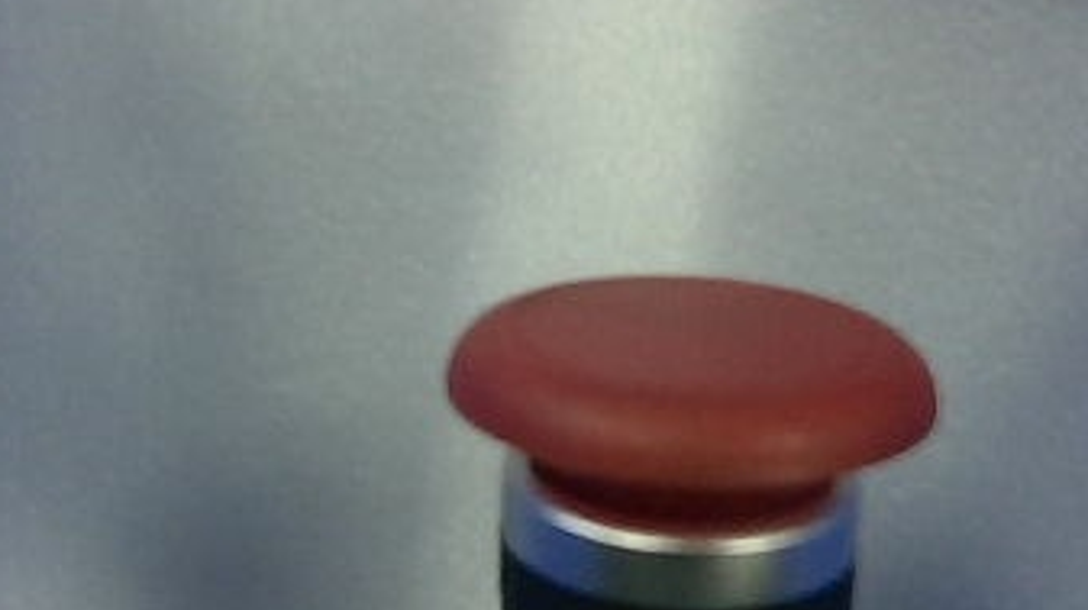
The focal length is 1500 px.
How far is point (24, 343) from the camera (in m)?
0.165
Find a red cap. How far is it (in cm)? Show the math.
Location: (702, 405)
Endpoints: (456, 405), (934, 405)
Size in pixels = 934 - 456 = 478 px
Actual size ~ 4.3 cm
Depth = focal length * actual size / size in pixels = 1500 * 4.3 / 478 = 13.5 cm
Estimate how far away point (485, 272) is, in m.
0.165
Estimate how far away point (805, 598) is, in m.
0.126
